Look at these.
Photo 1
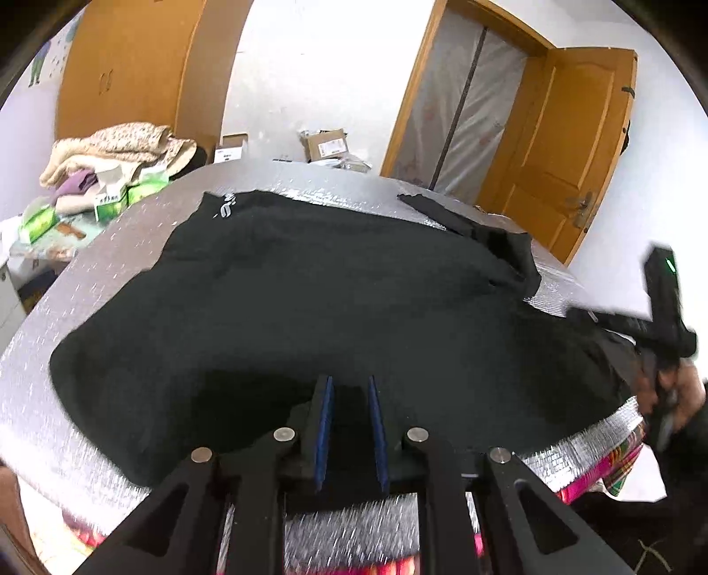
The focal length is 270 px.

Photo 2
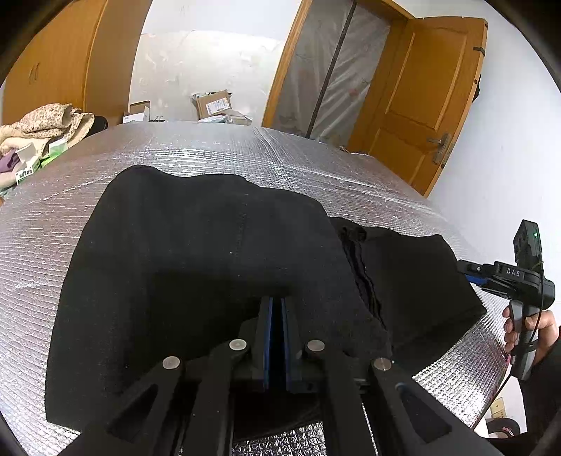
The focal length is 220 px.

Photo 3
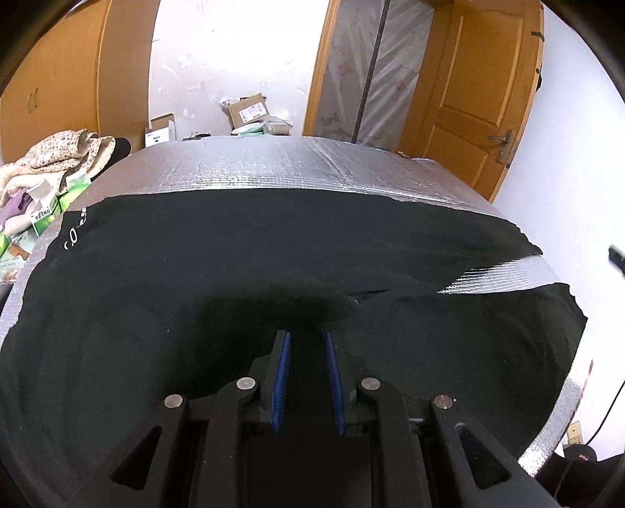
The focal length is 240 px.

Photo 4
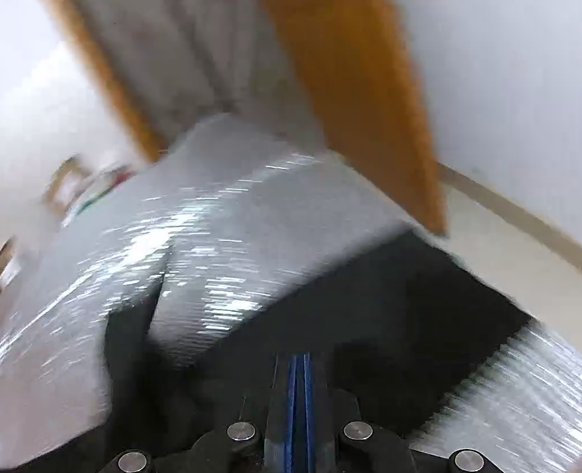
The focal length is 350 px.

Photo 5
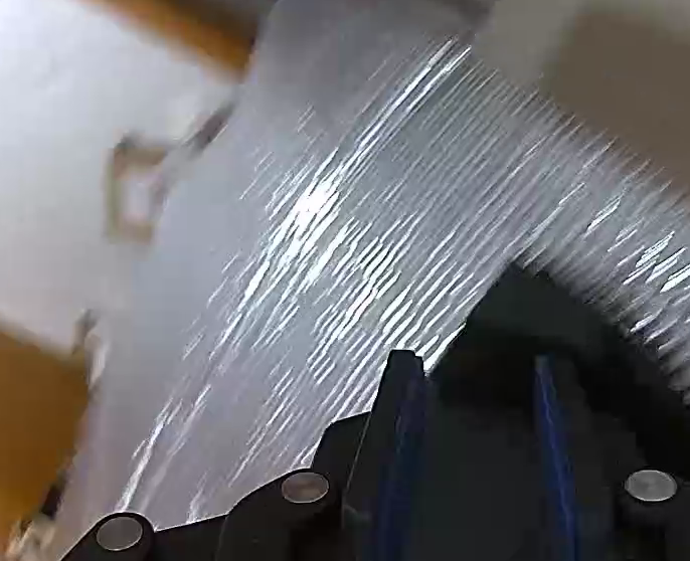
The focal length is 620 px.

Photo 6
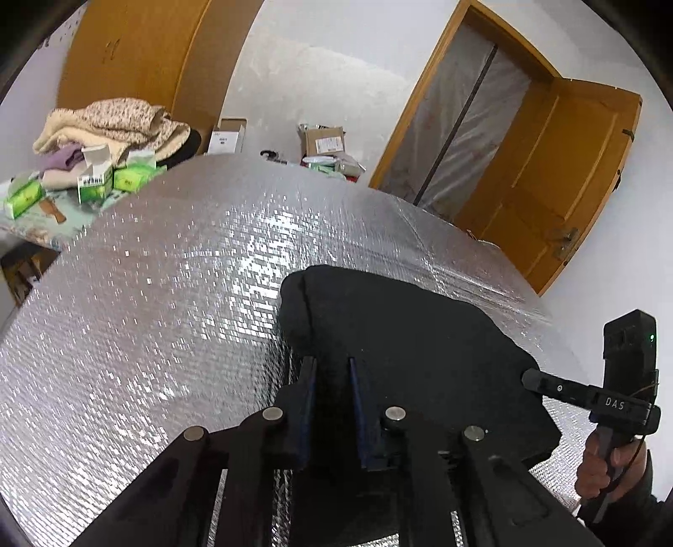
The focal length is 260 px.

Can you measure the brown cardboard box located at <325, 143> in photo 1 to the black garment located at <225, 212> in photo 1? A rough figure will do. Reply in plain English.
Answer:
118 cm
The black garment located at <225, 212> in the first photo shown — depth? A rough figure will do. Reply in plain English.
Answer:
25 cm or so.
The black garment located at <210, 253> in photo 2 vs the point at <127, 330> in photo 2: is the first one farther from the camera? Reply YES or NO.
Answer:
YES
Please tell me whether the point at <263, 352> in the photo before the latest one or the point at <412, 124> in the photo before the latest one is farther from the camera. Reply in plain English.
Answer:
the point at <263, 352> in the photo before the latest one
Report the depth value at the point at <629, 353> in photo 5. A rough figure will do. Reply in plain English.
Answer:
12 cm, roughly.
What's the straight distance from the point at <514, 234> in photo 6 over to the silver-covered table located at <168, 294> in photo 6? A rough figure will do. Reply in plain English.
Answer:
Around 159 cm.
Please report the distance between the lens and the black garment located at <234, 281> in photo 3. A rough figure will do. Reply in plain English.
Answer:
Around 16 cm.
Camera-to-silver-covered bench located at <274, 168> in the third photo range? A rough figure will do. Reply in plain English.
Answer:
Its depth is about 34 cm.
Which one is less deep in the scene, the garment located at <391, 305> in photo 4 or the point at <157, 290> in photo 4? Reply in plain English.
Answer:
The garment located at <391, 305> in photo 4 is closest.
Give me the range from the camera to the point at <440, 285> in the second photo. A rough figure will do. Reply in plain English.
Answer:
The point at <440, 285> in the second photo sits about 18 cm away.
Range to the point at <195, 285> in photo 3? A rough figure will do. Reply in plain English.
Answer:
15 cm from the camera.
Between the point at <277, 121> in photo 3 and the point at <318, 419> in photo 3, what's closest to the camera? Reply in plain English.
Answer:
It's the point at <318, 419> in photo 3.
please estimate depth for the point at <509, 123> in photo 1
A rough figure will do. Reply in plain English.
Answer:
Roughly 136 cm from the viewpoint.
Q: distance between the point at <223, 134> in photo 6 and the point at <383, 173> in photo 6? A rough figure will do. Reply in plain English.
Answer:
My estimate is 93 cm.
